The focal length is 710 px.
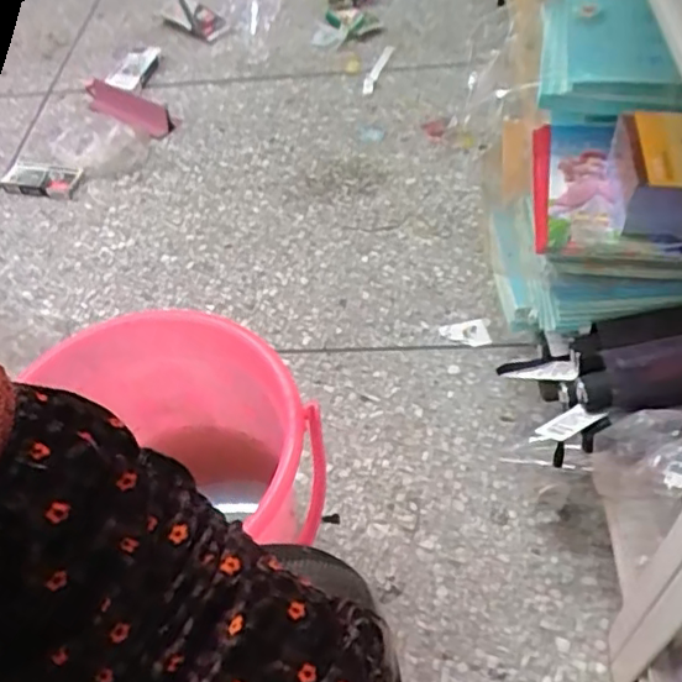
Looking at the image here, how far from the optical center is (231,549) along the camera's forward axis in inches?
13.27

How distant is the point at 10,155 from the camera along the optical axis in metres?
1.511

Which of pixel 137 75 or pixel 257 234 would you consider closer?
pixel 257 234

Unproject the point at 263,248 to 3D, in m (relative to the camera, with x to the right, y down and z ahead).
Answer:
(-0.138, -0.165, 1.279)

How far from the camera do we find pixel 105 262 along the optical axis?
4.202ft

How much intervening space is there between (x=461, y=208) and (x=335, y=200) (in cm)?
23.6

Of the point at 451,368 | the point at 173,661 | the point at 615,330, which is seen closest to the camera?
the point at 173,661

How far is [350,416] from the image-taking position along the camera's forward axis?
1.041 m

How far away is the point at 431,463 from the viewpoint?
981 millimetres

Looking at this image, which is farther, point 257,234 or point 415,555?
point 257,234

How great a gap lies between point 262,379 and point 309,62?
114.1 centimetres

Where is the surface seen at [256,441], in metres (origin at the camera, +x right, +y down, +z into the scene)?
(-0.104, 0.124, 0.881)

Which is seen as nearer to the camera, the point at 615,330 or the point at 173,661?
the point at 173,661

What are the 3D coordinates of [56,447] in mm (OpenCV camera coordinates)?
(-111, 42, 278)

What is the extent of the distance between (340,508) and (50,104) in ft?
3.911

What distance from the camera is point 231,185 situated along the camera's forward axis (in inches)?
54.59

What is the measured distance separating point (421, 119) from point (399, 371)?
635 millimetres

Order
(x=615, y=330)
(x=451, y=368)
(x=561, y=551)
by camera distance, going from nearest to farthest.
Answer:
1. (x=615, y=330)
2. (x=561, y=551)
3. (x=451, y=368)

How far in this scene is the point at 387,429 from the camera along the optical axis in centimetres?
102.3

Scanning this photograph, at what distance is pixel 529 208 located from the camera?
851 millimetres

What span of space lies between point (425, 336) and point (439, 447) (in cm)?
20.2

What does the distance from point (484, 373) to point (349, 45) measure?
0.968 m

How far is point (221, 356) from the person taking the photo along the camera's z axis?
2.554ft
